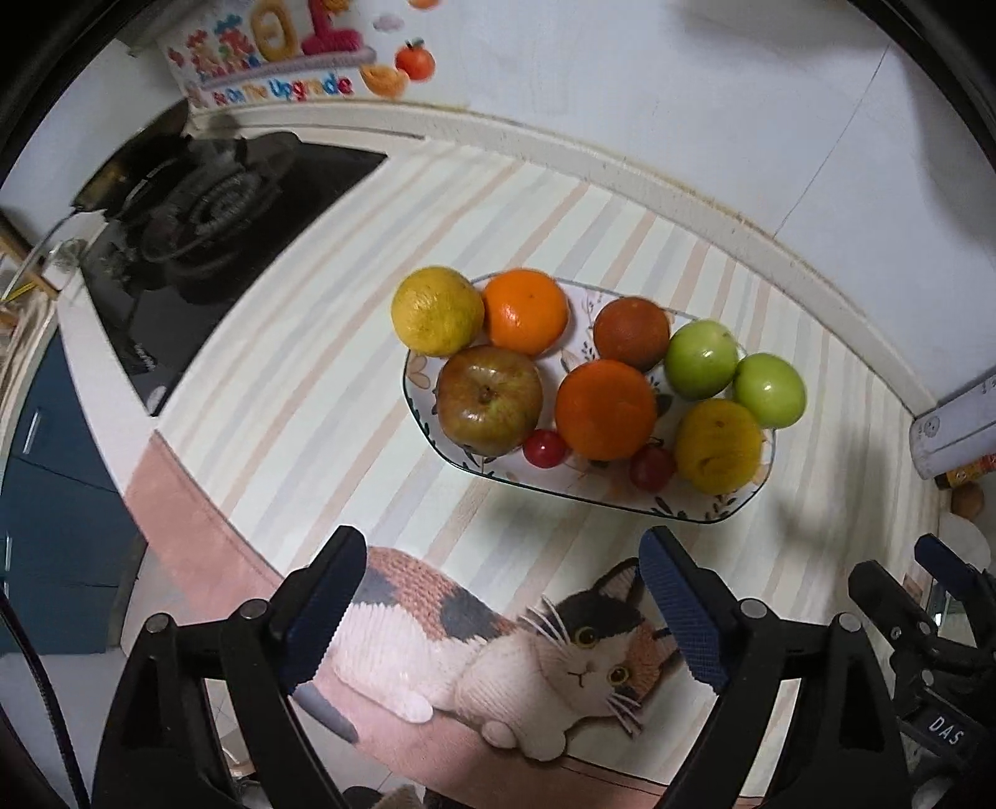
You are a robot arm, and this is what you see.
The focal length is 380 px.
If air were blown at the patterned plate @ x=716, y=513 from the outside inward toward the photo's middle, which way would the patterned plate @ x=716, y=513 be pushed, left or right? Format: JSON -> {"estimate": "left"}
If a tracker's offset is estimated x minus true x (rightward positive), and it put the estimate on the dark red fruit @ x=630, y=332 when the truth was the yellow citrus @ x=437, y=311, is the offset positive or negative? Format: JSON -> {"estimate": "positive"}
Suppose a robot drags the raised ledge @ x=685, y=199 a little to the left. Relative to the image, is that away from the centre or toward the centre? Format: JSON -> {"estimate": "toward the centre"}
Looking at the front of a transparency of this image, is the black gas stove @ x=206, y=230 on the right or left of the brownish apple @ x=489, y=398? Format: JSON -> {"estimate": "left"}
Suppose the brownish apple @ x=489, y=398 stays put and the black gas stove @ x=206, y=230 is blown away from it. Would the black gas stove @ x=206, y=230 drift to the right in the photo? Format: JSON -> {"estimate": "no"}
A crop window is centered on the yellow citrus @ x=437, y=311. To re-center it on the raised ledge @ x=685, y=199, which way should it slide, left or right? Format: JSON -> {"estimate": "right"}
